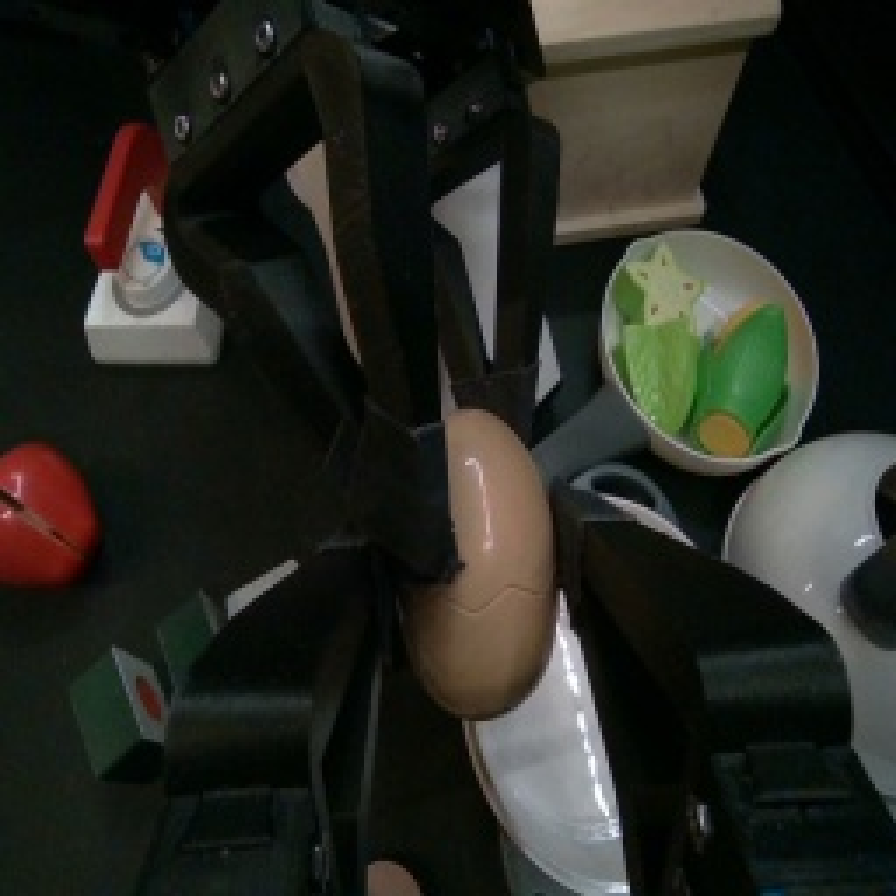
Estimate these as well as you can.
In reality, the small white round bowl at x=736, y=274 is 11.4 centimetres wide.
